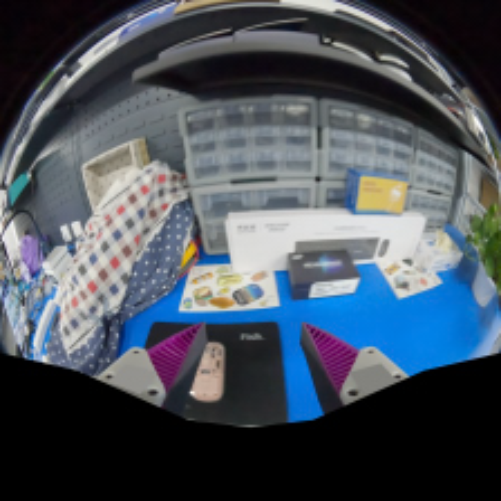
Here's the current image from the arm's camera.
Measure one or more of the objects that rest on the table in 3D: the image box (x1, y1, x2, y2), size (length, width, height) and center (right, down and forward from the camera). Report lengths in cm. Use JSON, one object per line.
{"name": "small black box", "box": [289, 250, 360, 300], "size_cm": [14.9, 8.5, 5.6], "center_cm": [15.1, 5.6, 40.0]}

